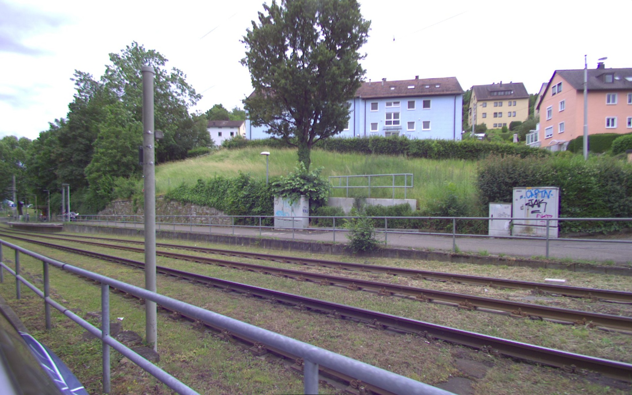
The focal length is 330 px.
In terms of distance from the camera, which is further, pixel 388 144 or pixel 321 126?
pixel 388 144

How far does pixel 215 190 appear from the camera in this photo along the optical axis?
21.5 m

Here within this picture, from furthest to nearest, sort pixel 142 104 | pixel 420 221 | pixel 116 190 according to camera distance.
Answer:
pixel 116 190 > pixel 420 221 > pixel 142 104

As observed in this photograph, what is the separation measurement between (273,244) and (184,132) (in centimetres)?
4498

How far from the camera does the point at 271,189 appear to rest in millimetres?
17078

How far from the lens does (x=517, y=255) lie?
7423 mm

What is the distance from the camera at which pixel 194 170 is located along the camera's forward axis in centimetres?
2836

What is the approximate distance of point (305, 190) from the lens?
1582 cm

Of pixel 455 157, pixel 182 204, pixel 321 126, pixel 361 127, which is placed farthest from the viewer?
pixel 361 127

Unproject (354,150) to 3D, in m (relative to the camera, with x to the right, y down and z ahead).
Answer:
(4.73, -4.95, 36.22)

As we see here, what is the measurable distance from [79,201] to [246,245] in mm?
38932

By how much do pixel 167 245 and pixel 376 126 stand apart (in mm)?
38833

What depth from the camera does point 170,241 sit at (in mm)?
15758

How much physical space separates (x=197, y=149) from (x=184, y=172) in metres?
20.7

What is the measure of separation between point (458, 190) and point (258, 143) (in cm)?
3335

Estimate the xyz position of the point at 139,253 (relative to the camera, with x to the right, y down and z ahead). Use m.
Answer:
(-6.66, 2.16, 12.73)

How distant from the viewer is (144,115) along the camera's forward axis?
11.1ft

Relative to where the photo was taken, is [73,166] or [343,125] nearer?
[343,125]

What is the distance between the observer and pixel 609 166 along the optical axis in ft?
29.8

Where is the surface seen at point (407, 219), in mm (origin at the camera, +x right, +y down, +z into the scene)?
(3680, 854, 12599)

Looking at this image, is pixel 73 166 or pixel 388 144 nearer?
pixel 388 144

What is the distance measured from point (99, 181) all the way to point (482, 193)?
3692 centimetres

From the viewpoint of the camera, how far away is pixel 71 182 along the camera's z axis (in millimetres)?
42081
